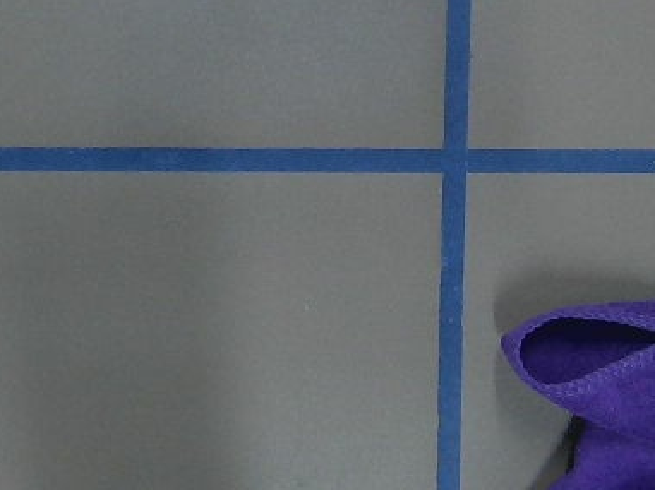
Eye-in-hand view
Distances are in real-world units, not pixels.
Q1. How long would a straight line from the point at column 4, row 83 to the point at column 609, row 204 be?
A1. Around 26.0cm.

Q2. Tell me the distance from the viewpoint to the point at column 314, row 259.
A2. Around 33.7cm.

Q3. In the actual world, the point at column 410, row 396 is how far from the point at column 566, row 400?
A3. Around 6.6cm.

